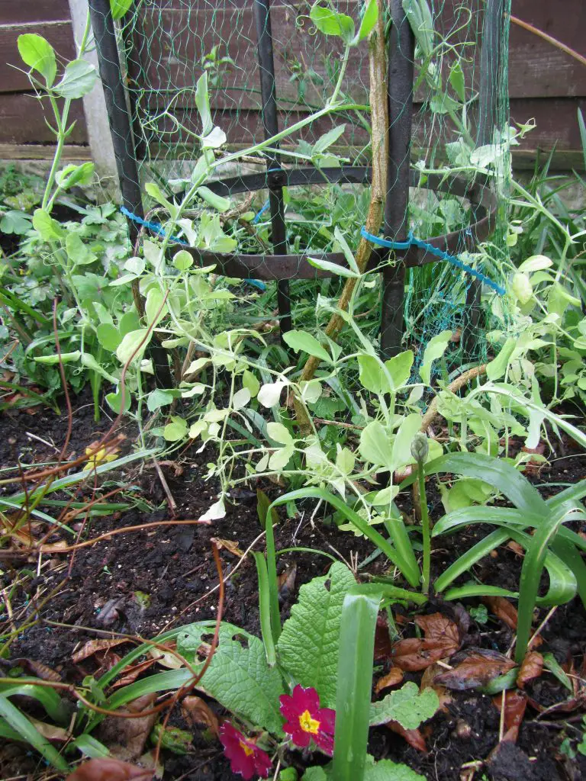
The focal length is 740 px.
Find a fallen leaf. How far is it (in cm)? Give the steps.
Pixel: (474, 669)
Edge pixels: (433, 682), (509, 658)
Size in pixels = √((509 − 433)² + (682 − 658)²) = 80 px
True size ≈ 4.8 cm
Depth = focal length × true size ÷ size in pixels = 740 × 4.8 ÷ 80 = 44.4 cm
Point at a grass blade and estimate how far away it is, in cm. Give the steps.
Pixel: (265, 609)
Edge pixels: (257, 551), (272, 666)
Size in pixels = √((272 − 257)² + (666 − 551)²) = 116 px
True size ≈ 7.1 cm
Depth = focal length × true size ÷ size in pixels = 740 × 7.1 ÷ 116 = 45.3 cm
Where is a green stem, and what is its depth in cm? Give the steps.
Pixel: (423, 528)
Edge pixels: (420, 461), (428, 592)
Size in pixels = √((428 − 420)² + (592 − 461)²) = 131 px
True size ≈ 8.4 cm
Depth = focal length × true size ÷ size in pixels = 740 × 8.4 ÷ 131 = 47.5 cm
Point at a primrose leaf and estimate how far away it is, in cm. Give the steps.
Pixel: (317, 633)
Edge pixels: (321, 704), (332, 564)
Size in pixels = √((332 − 321)² + (704 − 564)²) = 140 px
True size ≈ 8.2 cm
Depth = focal length × true size ÷ size in pixels = 740 × 8.2 ÷ 140 = 43.3 cm
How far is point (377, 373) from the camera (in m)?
0.481
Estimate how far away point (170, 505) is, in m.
0.597
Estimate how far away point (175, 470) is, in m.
0.633
